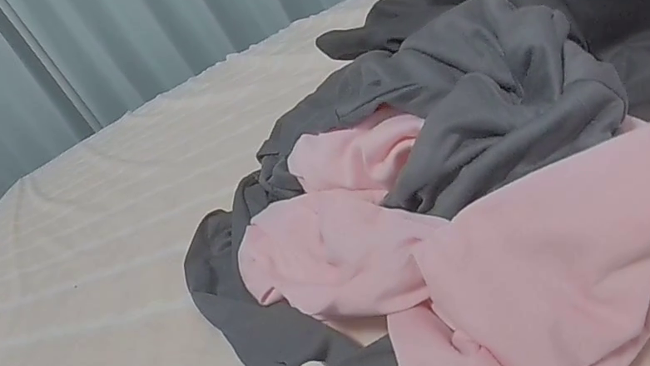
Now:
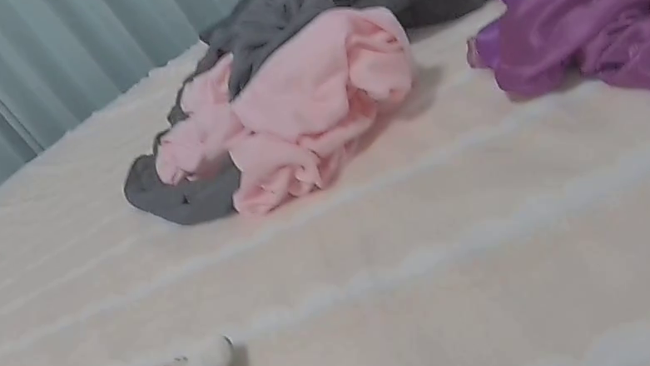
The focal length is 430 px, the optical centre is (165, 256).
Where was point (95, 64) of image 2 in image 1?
[167, 40]
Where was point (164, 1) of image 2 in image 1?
out of view
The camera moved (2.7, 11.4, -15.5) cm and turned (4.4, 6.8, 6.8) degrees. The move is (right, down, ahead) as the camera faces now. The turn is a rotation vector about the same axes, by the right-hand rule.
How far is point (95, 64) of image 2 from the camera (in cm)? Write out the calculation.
Same point in image 1: (167, 40)
Lens distortion: too large to triangulate
Depth by eye ≈ 152.7 cm
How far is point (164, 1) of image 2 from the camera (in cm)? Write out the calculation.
Same point in image 1: out of view, so can't triangulate
Depth by eye ≈ 136.0 cm
